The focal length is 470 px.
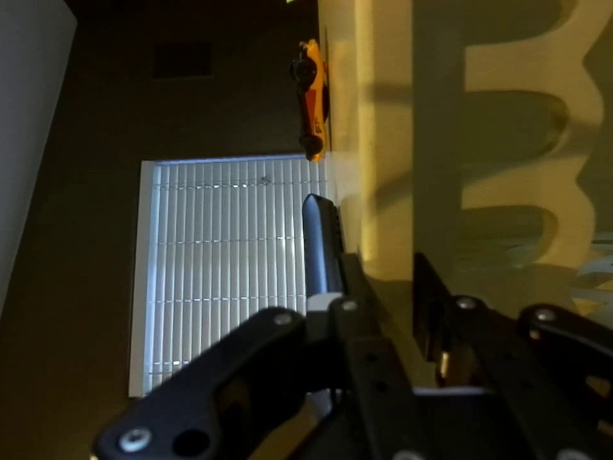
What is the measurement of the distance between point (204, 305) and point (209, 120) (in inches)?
36.71

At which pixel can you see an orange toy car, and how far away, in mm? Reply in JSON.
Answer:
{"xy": [315, 103], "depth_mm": 282}

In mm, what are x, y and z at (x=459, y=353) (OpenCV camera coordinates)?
(37, 30, 115)

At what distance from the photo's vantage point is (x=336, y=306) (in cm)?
12.8

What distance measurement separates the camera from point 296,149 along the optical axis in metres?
2.323

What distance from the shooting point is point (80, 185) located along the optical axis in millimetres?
2285

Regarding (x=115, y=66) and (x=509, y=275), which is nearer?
(x=509, y=275)

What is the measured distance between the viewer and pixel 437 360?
0.449 ft

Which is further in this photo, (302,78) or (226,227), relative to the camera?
(226,227)

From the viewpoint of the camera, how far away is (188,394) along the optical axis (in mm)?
93

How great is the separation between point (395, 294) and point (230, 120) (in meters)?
2.326

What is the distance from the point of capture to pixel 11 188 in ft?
6.944

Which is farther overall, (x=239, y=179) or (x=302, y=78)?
(x=239, y=179)

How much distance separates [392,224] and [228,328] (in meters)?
2.037

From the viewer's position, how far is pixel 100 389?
6.593ft

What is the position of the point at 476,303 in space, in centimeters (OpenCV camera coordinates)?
(4.7, 2.0, 13.0)

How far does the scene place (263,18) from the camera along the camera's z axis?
8.305ft

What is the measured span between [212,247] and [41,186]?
0.919m
